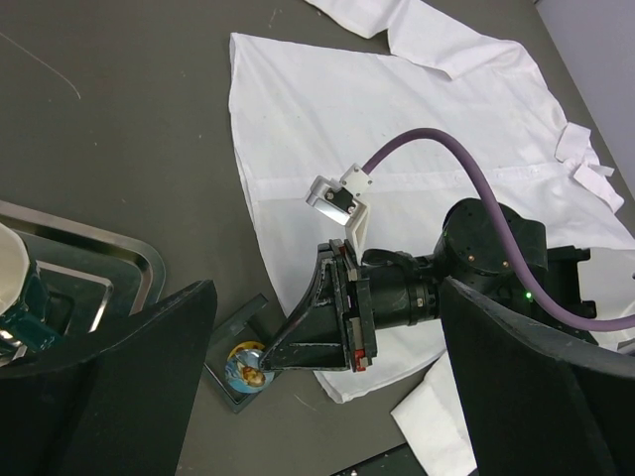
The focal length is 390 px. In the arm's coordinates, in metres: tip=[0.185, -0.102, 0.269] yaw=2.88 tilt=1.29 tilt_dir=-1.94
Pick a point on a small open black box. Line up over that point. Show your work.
Small open black box: pixel (230, 333)
Where the gripper would land: (233, 354)
Gap right in the image ≈ -0.007 m
Gap up in the image ≈ 0.017 m
Image right, in the arm's axes = (cos(yaw), sin(yaw)) = (cos(2.88), sin(2.88)) = (-0.966, 0.259)
Image up, in the arm's axes = (-sin(yaw), cos(yaw)) = (-0.259, -0.966)
Move = gap right * image right + gap up * image up = -0.007 * (-0.966, 0.259) + 0.017 * (-0.259, -0.966) = (0.002, -0.018) m
Target = tip + move = (0.185, -0.102) + (0.002, -0.018) = (0.187, -0.120) m
Distance to move = sqrt(0.002^2 + (-0.018)^2) = 0.018 m
Already lined up (within 0.02 m)? 0.018 < 0.02, so yes
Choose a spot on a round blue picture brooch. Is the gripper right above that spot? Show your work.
Round blue picture brooch: pixel (241, 369)
Where the gripper would land: (233, 354)
Gap right in the image ≈ 0.008 m
Gap up in the image ≈ -0.013 m
Image right, in the arm's axes = (cos(yaw), sin(yaw)) = (cos(2.88), sin(2.88)) = (-0.966, 0.259)
Image up, in the arm's axes = (-sin(yaw), cos(yaw)) = (-0.259, -0.966)
Move = gap right * image right + gap up * image up = 0.008 * (-0.966, 0.259) + (-0.013) * (-0.259, -0.966) = (-0.004, 0.015) m
Target = tip + move = (0.185, -0.102) + (-0.004, 0.015) = (0.181, -0.087) m
Distance to move = sqrt((-0.004)^2 + 0.015^2) = 0.016 m
Lined up (within 0.02 m)? 0.016 < 0.02, so yes
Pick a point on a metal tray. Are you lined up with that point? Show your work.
Metal tray: pixel (99, 248)
Where the gripper would land: (233, 354)
Gap right in the image ≈ -0.132 m
Gap up in the image ≈ 0.090 m
Image right, in the arm's axes = (cos(yaw), sin(yaw)) = (cos(2.88), sin(2.88)) = (-0.966, 0.259)
Image up, in the arm's axes = (-sin(yaw), cos(yaw)) = (-0.259, -0.966)
Move = gap right * image right + gap up * image up = -0.132 * (-0.966, 0.259) + 0.090 * (-0.259, -0.966) = (0.104, -0.121) m
Target = tip + move = (0.185, -0.102) + (0.104, -0.121) = (0.289, -0.223) m
Distance to move = sqrt(0.104^2 + (-0.121)^2) = 0.160 m
Lined up (within 0.02 m)? 0.160 >= 0.02, so no
